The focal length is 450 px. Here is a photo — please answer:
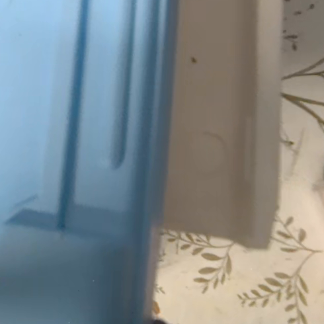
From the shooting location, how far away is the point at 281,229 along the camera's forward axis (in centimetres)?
25.4

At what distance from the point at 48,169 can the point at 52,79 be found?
0.68 inches

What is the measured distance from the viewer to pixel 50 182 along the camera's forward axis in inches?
3.16

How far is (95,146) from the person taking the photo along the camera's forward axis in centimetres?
8.1

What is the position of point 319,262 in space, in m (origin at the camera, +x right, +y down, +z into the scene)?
(0.067, 0.041, 0.252)

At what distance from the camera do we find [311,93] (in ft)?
0.84

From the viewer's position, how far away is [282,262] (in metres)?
0.25

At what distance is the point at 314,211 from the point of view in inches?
9.98

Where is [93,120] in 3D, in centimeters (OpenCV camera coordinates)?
(-1.3, -0.7, 8.2)

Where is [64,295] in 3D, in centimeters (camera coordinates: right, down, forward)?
(-1.6, 2.0, 7.5)

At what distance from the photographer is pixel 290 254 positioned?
0.25 meters

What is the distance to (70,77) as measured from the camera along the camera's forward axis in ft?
0.27

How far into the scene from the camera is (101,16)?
8.7 cm
